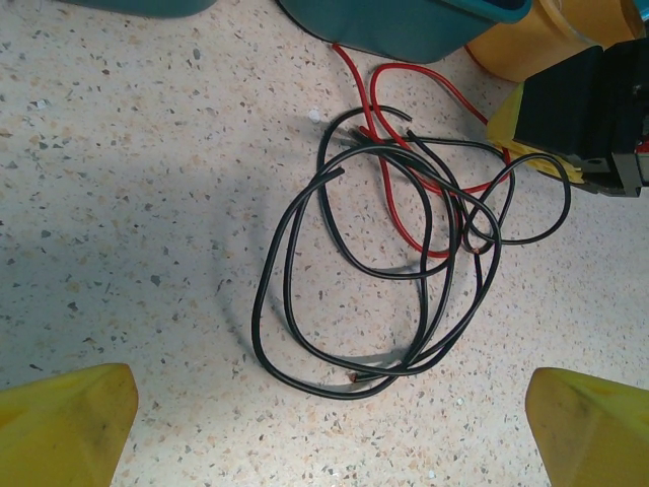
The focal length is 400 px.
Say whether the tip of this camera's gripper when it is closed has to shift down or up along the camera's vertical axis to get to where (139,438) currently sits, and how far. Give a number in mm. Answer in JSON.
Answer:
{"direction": "down", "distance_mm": 33}

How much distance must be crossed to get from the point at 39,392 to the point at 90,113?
11.3cm

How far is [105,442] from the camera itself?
8.3cm

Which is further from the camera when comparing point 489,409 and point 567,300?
point 567,300

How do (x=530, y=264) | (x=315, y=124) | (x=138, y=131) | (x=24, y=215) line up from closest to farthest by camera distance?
(x=24, y=215) < (x=138, y=131) < (x=315, y=124) < (x=530, y=264)

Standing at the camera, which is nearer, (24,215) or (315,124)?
(24,215)

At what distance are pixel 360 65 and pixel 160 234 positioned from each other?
0.158 meters

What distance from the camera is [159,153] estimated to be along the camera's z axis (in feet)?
0.525

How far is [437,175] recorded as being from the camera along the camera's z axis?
0.216 m

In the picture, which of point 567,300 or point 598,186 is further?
point 567,300

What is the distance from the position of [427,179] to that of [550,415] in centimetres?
17.6

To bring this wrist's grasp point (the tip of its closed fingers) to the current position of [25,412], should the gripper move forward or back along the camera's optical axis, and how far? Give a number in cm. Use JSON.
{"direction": "back", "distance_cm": 2.4}

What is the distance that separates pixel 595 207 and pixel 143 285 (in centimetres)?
39.2

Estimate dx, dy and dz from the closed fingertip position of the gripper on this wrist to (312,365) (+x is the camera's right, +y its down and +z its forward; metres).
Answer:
(-0.006, 0.020, 0.082)

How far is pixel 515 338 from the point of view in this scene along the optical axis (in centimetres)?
25.6

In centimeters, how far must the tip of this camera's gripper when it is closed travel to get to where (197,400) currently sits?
7.6

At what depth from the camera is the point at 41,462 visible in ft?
0.213

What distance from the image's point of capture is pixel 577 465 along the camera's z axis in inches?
2.98

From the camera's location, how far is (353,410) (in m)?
0.180

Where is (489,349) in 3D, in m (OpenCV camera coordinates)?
(0.101, 0.065, 0.240)

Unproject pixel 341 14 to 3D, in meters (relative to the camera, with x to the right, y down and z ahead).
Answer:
(0.008, -0.115, 0.197)

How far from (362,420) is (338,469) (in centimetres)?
2.3

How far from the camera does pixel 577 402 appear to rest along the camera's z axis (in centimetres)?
7.5

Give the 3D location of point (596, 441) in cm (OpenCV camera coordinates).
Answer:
(4.9, 3.6, 7.0)

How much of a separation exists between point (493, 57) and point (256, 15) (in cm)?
18.7

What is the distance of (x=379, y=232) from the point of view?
0.214m

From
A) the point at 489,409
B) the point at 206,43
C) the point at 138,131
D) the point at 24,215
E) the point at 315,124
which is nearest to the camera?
the point at 24,215
